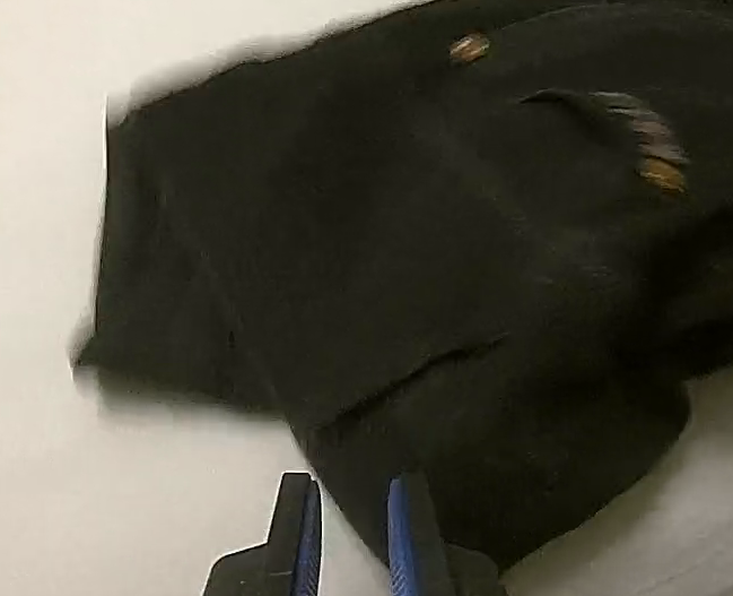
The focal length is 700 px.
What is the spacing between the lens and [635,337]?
0.413 ft

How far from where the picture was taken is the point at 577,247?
0.415 ft

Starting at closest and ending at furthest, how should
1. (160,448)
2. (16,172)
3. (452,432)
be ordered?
(452,432) < (160,448) < (16,172)

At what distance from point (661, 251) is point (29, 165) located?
0.23 m

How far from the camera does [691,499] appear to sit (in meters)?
0.13

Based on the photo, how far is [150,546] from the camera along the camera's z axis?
0.15 meters

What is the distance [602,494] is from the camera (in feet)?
0.41

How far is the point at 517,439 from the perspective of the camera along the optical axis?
12.2 cm

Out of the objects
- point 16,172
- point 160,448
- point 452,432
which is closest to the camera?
point 452,432

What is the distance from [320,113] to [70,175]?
11.5 cm

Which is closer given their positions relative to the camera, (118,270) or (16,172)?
(118,270)

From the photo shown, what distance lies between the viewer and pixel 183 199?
170 millimetres

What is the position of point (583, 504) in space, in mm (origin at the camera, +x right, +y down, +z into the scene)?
(41, 39, 124)

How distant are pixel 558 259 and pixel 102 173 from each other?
0.17 metres

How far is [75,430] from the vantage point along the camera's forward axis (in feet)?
0.55

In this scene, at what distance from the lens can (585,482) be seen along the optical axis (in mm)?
124

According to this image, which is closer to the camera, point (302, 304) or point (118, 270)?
point (302, 304)

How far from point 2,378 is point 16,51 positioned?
22.5cm

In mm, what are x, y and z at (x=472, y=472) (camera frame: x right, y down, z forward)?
(19, 31, 121)

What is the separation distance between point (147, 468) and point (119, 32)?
0.23 metres

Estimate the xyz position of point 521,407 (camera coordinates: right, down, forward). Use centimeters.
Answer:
(2.8, 1.9, 12.2)
